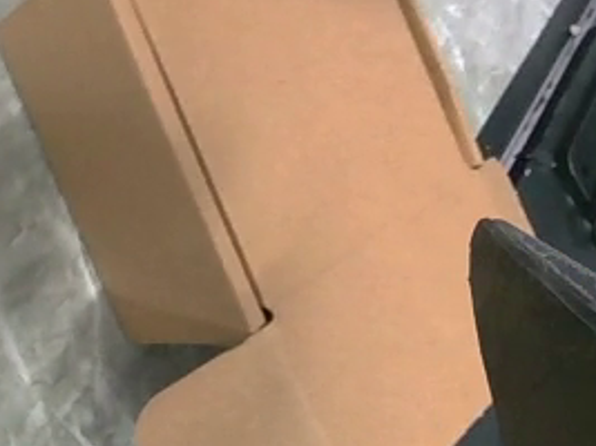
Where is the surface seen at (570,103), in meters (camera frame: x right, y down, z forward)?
(0.140, -0.062, 0.453)

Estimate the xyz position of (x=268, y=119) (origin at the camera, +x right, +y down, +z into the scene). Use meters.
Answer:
(-0.008, -0.028, 0.230)

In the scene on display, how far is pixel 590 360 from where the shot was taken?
99mm

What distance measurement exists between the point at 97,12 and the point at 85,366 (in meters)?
0.104

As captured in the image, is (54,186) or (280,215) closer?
(280,215)

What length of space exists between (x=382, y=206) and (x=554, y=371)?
14.5 cm

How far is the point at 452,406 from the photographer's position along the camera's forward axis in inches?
9.91

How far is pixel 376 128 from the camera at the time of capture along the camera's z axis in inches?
10.19

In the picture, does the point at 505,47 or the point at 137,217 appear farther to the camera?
the point at 505,47

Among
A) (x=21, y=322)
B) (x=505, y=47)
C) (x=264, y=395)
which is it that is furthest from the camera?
(x=505, y=47)

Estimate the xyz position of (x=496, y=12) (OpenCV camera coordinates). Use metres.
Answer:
(0.098, -0.104, 0.428)

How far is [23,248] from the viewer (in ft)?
0.802

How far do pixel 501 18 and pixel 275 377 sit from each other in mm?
275

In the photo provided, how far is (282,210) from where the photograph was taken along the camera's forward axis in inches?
8.97

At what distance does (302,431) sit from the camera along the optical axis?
22.0 centimetres

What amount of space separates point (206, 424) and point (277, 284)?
0.038 metres

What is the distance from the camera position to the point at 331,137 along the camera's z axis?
0.804 feet

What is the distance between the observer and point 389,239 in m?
0.253

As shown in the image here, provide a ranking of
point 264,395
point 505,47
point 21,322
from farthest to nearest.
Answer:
point 505,47 > point 21,322 > point 264,395

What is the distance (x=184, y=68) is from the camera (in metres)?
0.213

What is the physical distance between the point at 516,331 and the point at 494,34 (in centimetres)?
32.3

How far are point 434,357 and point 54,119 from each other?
12.5 centimetres

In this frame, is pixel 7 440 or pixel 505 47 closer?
pixel 7 440
